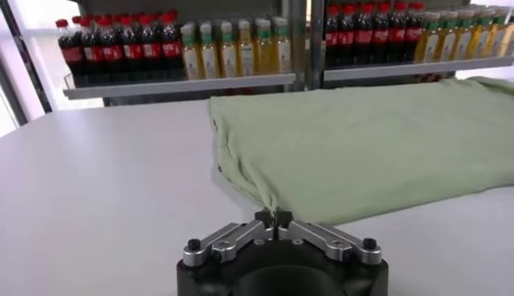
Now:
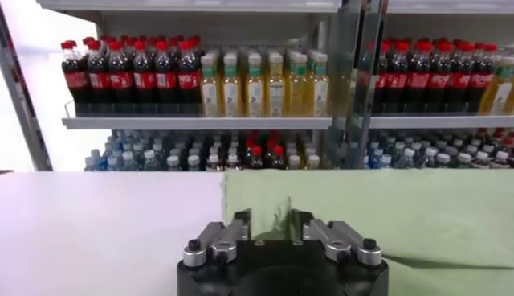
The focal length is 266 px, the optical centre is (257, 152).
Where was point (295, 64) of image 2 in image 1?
[261, 29]
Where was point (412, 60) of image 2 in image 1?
[358, 20]
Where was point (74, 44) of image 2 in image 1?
[66, 23]
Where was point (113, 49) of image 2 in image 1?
[103, 25]
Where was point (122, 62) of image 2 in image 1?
[112, 36]
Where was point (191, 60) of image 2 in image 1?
[172, 31]
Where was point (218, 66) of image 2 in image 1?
[195, 35]
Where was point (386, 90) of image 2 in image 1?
[338, 47]
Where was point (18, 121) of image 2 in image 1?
[9, 103]
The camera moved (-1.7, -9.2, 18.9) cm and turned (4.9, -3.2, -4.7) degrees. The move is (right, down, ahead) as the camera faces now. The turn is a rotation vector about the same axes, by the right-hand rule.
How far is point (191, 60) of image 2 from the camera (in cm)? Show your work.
Match in image 1: (172, 31)
Lens distortion: small
Without the rotation = (172, 31) rotated by (-4.9, 3.2, 4.7) degrees = (199, 53)
Shift in x = 199 − 191 = 8 px, too small to triangulate
Depth by eye ≈ 82.8 cm
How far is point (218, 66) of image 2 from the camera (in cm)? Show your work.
Match in image 1: (195, 35)
Lens distortion: small
Without the rotation = (195, 35) rotated by (-4.9, 3.2, 4.7) degrees = (221, 58)
Shift in y = 58 − 66 = -8 px, too small to triangulate
Depth by eye ≈ 87.7 cm
